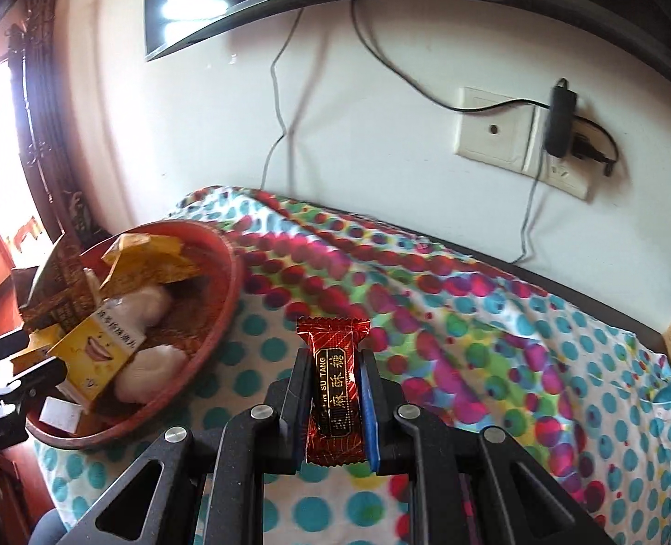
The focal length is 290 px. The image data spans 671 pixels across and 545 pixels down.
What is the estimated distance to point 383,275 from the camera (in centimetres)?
28.1

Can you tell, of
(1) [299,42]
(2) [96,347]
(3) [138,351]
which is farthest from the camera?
(1) [299,42]

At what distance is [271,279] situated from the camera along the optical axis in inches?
11.88

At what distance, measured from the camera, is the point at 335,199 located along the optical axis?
1.405ft

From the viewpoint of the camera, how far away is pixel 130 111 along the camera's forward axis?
61.0 cm

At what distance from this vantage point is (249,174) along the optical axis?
19.57 inches

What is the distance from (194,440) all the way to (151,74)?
32.01 inches

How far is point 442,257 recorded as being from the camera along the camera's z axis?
322 mm

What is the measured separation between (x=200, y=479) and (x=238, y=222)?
0.39 meters

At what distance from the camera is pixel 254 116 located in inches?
16.36

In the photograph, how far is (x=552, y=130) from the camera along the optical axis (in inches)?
7.05

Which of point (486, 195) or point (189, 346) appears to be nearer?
point (189, 346)

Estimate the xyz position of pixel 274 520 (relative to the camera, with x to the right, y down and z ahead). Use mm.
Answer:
(-38, 152, 122)

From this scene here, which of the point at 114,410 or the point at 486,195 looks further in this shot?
the point at 486,195

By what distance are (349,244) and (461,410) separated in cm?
23.2

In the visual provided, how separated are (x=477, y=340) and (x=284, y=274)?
8.21 inches

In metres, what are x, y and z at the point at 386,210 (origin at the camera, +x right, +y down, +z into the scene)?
(0.072, -0.088, 0.391)

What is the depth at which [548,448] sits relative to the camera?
13.9cm

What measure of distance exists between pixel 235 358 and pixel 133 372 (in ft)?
0.29

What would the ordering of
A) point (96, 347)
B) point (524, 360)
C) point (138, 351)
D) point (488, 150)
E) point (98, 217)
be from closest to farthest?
point (96, 347) → point (138, 351) → point (524, 360) → point (488, 150) → point (98, 217)

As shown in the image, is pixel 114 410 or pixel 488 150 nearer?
pixel 114 410

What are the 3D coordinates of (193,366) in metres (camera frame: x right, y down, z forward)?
(-0.098, 0.064, 0.171)
